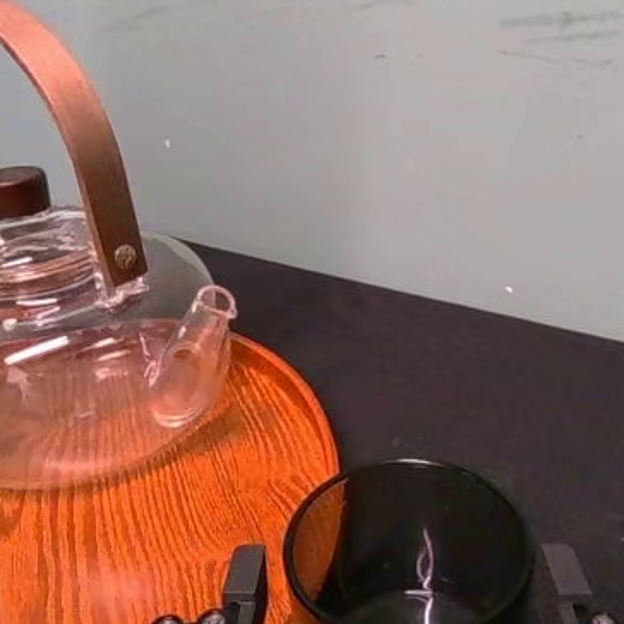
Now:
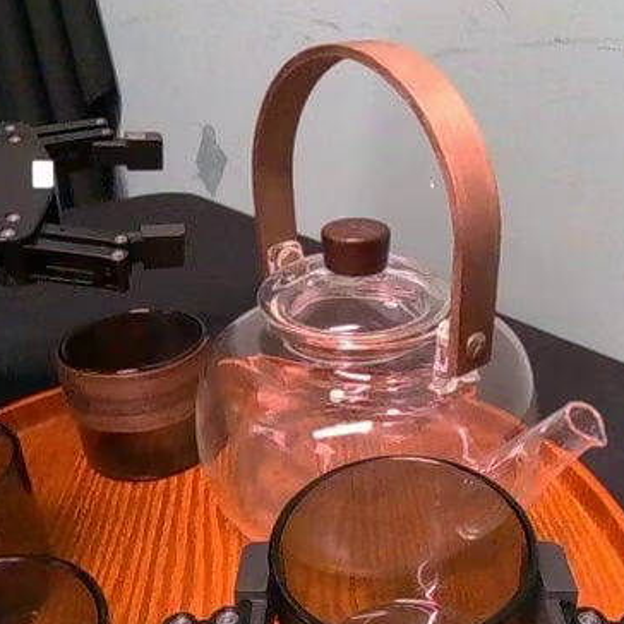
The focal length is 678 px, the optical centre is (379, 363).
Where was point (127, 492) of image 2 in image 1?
out of view
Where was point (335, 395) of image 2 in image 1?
[8, 326]
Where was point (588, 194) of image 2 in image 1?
[291, 132]
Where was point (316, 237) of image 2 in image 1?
hidden
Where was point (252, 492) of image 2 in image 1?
out of view
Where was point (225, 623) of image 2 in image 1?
on the gripper
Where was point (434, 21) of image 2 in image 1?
out of view
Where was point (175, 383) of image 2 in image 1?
out of view
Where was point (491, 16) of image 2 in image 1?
out of view
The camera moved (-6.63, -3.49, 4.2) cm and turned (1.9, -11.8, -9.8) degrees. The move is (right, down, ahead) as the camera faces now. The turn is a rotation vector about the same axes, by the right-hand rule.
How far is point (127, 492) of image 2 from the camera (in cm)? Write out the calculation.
Match in image 1: out of view, so can't triangulate
Depth by eye ≈ 30.7 cm
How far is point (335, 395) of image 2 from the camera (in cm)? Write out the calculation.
Match in image 1: (8, 326)
Lens distortion: small
Without the rotation = (8, 326) rotated by (-1.9, 11.8, 9.8) degrees = (182, 305)
Disparity in x = 182 - 335 = -153 px
Pixels from centre = 182 - 379 = -197 px
Depth = (focal length × move right - pixels from centre × move ahead) / disparity = (678 × (-6.63) - (-197) × 4.2) / (-153) = (-4495.14 - (-827.4)) / (-153) = -3667.74 / (-153) = 24.0 cm
